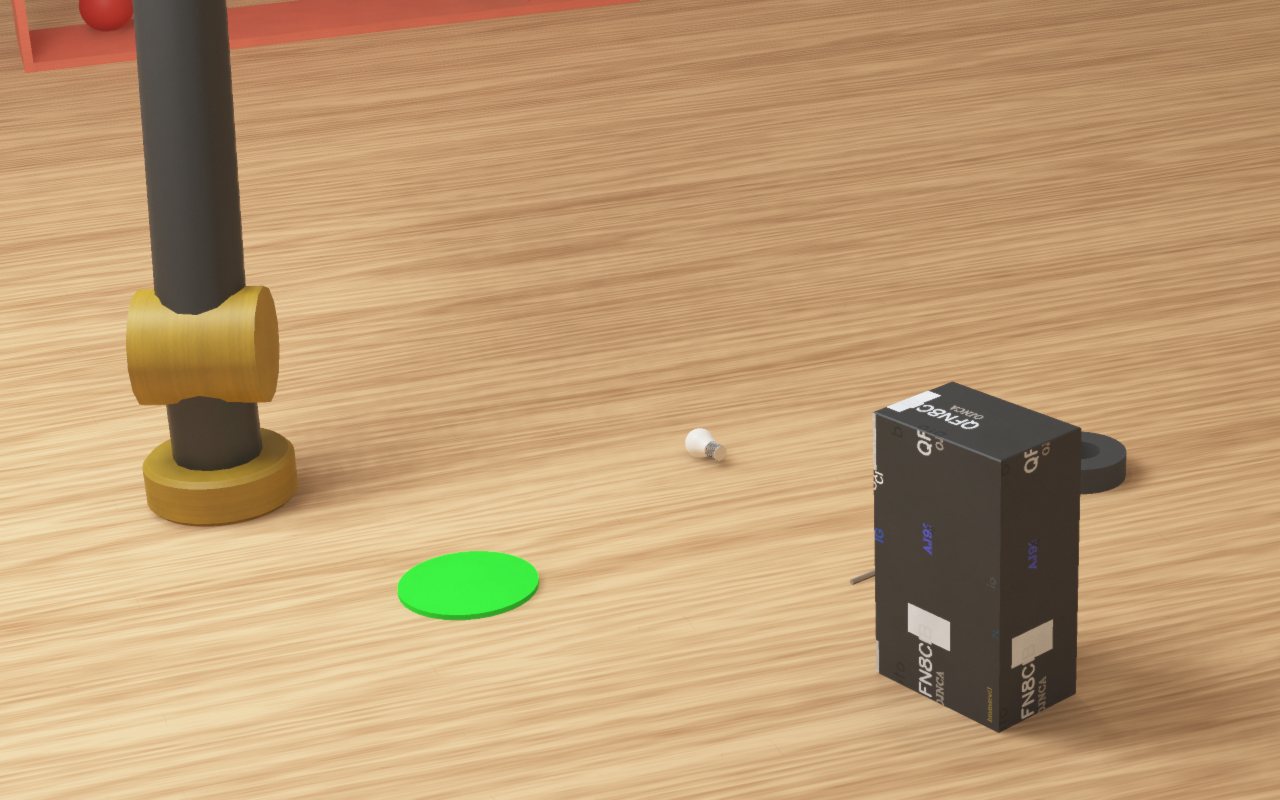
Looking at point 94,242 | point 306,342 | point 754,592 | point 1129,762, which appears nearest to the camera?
point 1129,762

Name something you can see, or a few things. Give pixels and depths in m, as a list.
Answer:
- box (977, 553): 1.373 m

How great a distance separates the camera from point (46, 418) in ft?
6.329

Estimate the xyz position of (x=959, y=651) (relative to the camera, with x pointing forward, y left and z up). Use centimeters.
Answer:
(140.9, -18.7, -14.7)

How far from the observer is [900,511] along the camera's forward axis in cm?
141.6

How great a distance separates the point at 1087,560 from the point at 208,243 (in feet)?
2.107

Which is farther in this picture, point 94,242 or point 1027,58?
point 1027,58

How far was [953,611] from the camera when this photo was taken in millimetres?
1404

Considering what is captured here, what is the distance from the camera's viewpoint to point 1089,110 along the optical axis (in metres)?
2.599

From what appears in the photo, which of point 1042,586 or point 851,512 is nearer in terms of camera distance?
point 1042,586

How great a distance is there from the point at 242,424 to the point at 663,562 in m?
0.328

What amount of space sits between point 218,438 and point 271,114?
1097 millimetres

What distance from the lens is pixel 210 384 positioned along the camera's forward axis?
1.694m

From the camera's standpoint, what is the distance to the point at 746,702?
57.14 inches

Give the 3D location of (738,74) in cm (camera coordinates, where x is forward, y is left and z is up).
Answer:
(281.2, -11.5, 38.0)

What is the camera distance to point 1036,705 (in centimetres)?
141.8

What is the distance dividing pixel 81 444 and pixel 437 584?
0.410 metres

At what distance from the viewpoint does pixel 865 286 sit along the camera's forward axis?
83.46 inches
